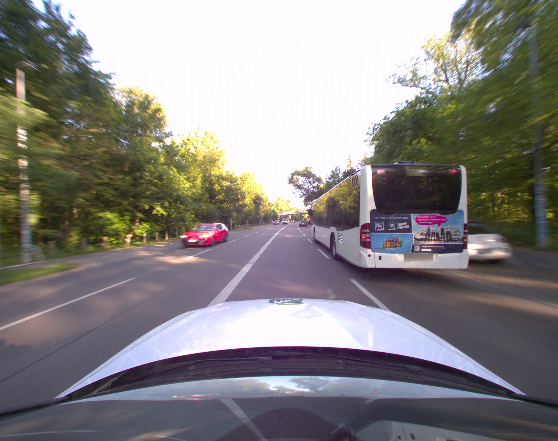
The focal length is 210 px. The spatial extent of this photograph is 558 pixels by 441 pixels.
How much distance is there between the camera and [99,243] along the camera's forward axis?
48.8ft

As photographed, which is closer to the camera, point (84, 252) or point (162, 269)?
point (162, 269)

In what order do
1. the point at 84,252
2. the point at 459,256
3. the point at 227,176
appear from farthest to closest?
the point at 227,176 → the point at 84,252 → the point at 459,256

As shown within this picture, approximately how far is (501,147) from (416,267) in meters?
8.22

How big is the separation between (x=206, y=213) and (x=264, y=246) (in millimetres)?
19634

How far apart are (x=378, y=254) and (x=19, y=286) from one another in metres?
8.82

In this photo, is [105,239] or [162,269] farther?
[105,239]

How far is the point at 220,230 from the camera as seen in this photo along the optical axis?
582 inches

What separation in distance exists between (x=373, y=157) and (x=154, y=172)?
17713 millimetres

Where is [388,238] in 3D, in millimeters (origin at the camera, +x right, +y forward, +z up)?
(2162, 4289, -380)

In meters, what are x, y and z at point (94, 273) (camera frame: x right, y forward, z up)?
(-5.99, 6.64, -1.70)

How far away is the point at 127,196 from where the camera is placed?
15.7m

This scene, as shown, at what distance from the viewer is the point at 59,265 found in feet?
24.2

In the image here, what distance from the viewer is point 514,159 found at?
8.64 m

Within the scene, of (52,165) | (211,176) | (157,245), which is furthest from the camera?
(211,176)

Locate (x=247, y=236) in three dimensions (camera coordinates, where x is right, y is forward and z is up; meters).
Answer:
(-3.43, 20.13, -1.66)

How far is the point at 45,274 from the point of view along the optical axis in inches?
253

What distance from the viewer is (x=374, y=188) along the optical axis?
4.35 m

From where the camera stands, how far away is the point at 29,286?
17.6 feet

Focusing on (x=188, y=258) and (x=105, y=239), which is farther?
(x=105, y=239)

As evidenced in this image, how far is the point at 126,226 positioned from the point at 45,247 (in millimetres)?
4333

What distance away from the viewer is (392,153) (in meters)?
3.58

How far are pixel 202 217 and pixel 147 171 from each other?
1674cm
